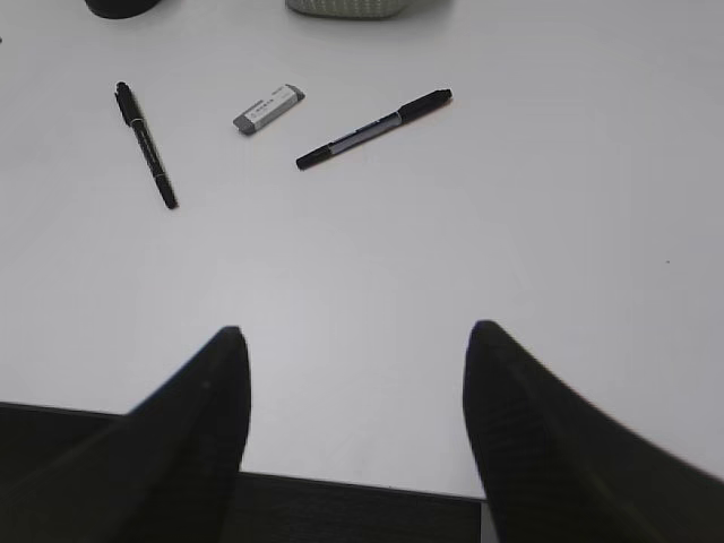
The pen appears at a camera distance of 0.433m.
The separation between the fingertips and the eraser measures 0.360m.
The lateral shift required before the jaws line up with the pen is 0.018m to the right.
